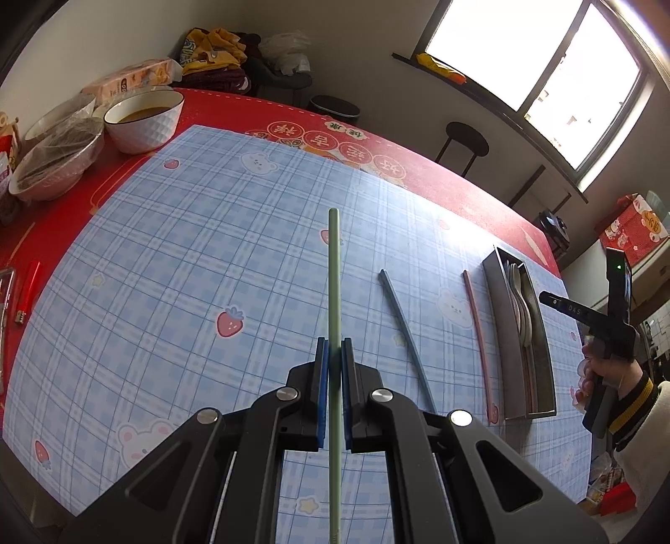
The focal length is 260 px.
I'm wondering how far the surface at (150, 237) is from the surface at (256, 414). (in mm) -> roughly 261 millimeters
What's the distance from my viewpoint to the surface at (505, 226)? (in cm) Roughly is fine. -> roughly 53 centimeters
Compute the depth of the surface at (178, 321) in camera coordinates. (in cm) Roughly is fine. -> roughly 20 centimeters
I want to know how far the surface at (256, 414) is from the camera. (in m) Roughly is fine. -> roughly 0.07 meters
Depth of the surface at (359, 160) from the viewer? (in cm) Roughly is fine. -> roughly 45 centimeters
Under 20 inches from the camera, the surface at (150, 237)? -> yes
